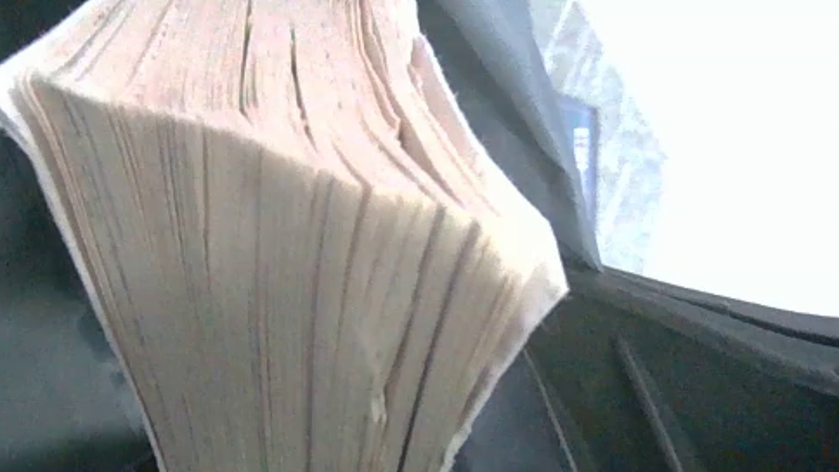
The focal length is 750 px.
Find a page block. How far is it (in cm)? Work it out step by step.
Location: (297, 334)
Edges: (128, 377), (551, 230)
Size in the image = √((551 - 128)² + (377 - 230)²) = 448 px
Actual size ≈ 4.4 cm
Depth = focal length · actual size / size in the image = 750 · 4.4 / 448 = 7.4 cm
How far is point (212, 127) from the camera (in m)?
0.07
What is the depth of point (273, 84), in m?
0.07
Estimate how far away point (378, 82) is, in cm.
7.8
